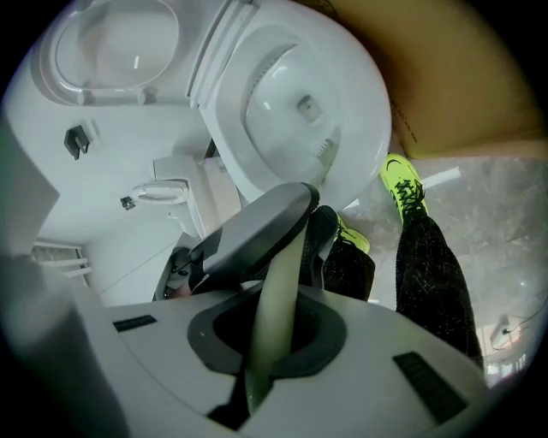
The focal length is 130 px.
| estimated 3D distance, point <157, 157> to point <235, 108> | 115.5 centimeters |
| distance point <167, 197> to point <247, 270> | 137.4 centimeters |
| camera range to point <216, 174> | 112.4 centimeters |
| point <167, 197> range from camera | 103.1 centimeters |
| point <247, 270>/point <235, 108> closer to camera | Point <247, 270> |
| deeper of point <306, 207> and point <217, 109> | Point <217, 109> |
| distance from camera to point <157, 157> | 92.4 centimeters |
